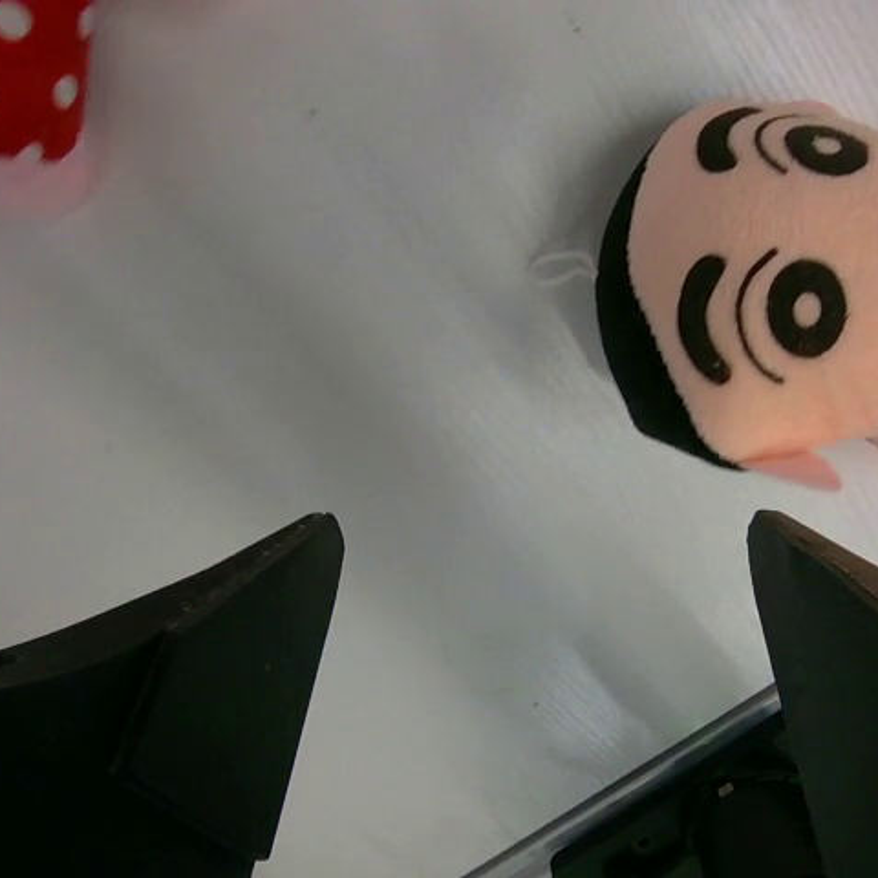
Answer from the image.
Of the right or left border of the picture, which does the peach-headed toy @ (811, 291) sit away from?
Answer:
left
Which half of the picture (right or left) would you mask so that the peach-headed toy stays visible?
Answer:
left
